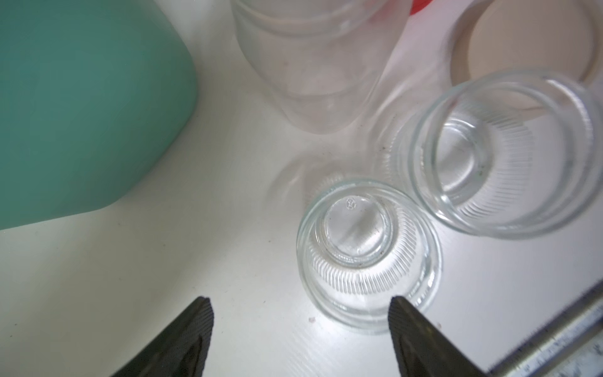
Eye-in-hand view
sideways offset the taller jar vs gripper
Give it in cm.
Answer: right: 1.3 cm
